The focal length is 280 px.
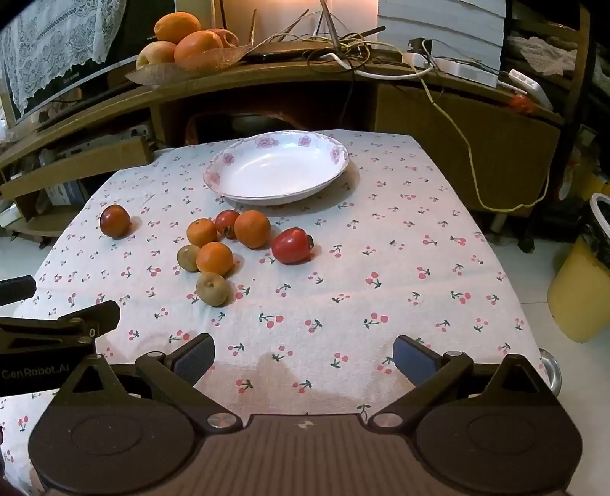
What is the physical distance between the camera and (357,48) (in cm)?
44.3

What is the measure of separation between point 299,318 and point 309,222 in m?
0.116

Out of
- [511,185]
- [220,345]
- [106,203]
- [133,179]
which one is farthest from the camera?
[511,185]

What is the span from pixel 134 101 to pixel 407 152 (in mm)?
471

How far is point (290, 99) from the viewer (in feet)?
1.609

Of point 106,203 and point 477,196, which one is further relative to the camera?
point 477,196

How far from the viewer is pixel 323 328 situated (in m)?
0.207

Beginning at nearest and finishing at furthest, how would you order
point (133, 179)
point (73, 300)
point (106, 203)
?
point (73, 300) < point (106, 203) < point (133, 179)

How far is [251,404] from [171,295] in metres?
0.129

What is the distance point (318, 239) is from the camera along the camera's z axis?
27.5 cm

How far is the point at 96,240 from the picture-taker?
0.298 m

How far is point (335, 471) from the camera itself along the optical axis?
4.1 cm

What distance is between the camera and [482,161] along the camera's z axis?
45.3 centimetres

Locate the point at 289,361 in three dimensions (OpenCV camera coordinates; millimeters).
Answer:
(-12, 65, 191)

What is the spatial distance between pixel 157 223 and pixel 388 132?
409 millimetres

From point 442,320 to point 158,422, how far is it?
20.6 cm

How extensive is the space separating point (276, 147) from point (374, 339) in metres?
0.314

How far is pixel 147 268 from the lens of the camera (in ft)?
0.861

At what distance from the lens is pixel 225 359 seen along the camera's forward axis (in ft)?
0.634

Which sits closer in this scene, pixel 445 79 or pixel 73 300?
pixel 73 300

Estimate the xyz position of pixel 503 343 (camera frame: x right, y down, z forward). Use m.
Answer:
(0.155, 0.059, 0.179)

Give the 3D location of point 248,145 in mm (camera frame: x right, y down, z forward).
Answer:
(-86, -181, 382)

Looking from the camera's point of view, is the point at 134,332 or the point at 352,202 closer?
the point at 134,332
